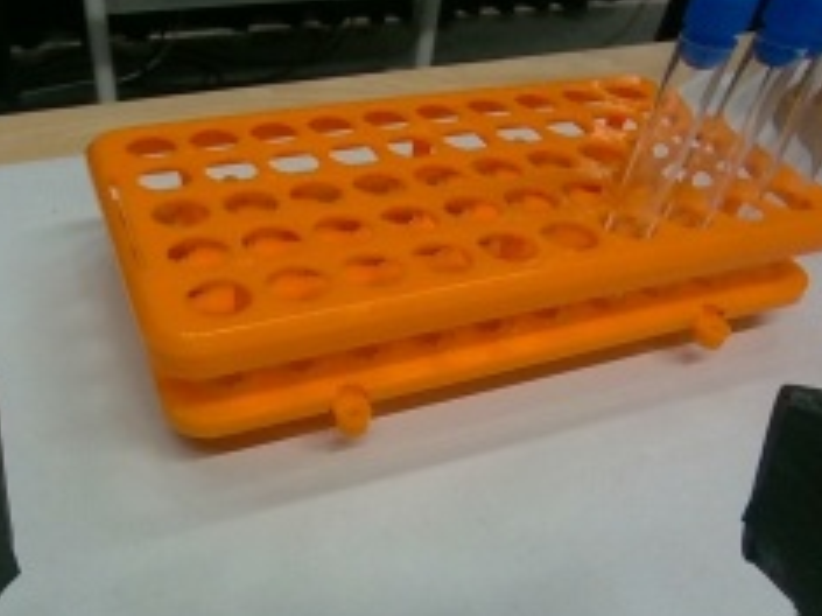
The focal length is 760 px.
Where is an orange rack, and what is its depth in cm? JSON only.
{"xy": [369, 253], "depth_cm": 22.5}
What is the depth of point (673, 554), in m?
0.211
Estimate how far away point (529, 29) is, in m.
2.316
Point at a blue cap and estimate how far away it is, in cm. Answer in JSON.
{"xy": [718, 15], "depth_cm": 18.9}
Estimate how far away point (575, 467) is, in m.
0.233
